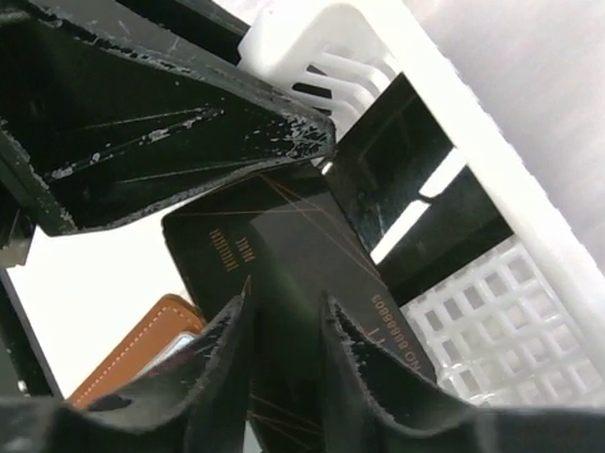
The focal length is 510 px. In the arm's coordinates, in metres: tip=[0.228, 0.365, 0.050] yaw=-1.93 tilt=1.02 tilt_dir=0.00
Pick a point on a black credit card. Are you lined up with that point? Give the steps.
Black credit card: at (285, 272)
Spot straight below the gripper: (285, 306)
Gap right in the picture ≈ 0.001 m
Gap up in the picture ≈ 0.010 m
Picture right, in the arm's axes = (cos(yaw), sin(yaw)) = (cos(-1.93), sin(-1.93)) = (-0.352, -0.936)
Picture up, in the arm's axes = (-sin(yaw), cos(yaw)) = (0.936, -0.352)
Move = gap right · picture right + gap up · picture up = 0.001 · (-0.352, -0.936) + 0.010 · (0.936, -0.352) = (0.009, -0.004) m
Goal = tip + move = (0.228, 0.365) + (0.009, -0.004) = (0.237, 0.361) m
Distance to move = √(0.009² + (-0.004)²) = 0.010 m
Lined up (within 0.02 m)? 0.010 < 0.02, so yes
